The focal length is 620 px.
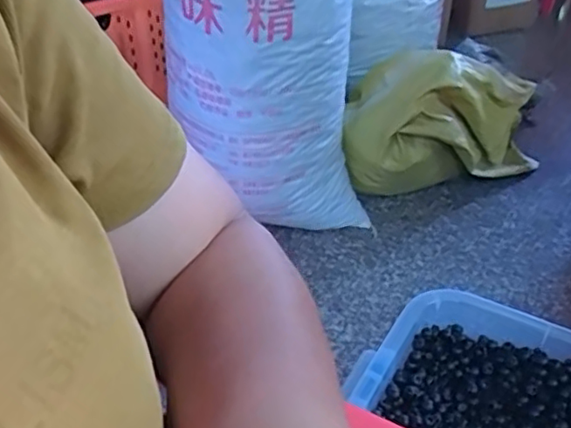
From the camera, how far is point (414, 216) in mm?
1333

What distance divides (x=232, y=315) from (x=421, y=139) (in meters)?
1.07

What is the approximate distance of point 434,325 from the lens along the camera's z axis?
732 millimetres

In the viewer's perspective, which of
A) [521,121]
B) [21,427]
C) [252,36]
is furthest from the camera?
[521,121]

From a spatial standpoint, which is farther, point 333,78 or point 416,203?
point 416,203

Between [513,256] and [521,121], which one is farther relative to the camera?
[521,121]

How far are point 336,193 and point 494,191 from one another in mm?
395

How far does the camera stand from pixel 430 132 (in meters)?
1.26

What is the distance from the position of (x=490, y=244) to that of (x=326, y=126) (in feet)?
1.33

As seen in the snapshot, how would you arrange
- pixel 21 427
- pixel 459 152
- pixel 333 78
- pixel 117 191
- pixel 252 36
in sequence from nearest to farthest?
pixel 21 427 → pixel 117 191 → pixel 252 36 → pixel 333 78 → pixel 459 152

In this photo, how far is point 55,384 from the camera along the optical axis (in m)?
0.15

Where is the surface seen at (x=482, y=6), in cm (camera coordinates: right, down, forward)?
(72.6, -75.6, 230.1)

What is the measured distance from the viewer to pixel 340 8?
1144mm

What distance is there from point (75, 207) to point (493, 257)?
44.20 inches

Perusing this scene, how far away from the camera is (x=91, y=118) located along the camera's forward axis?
22.7 centimetres

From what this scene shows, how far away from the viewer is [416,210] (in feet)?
4.43

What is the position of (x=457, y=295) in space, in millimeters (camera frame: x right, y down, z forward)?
(206, 96, 717)

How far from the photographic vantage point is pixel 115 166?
0.24m

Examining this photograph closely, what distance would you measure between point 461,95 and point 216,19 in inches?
22.15

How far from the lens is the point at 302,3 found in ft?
3.55

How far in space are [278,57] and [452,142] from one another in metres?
0.43

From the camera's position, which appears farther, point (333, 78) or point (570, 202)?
point (570, 202)

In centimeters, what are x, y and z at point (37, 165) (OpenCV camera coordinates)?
(-6.8, -1.3, 18.6)
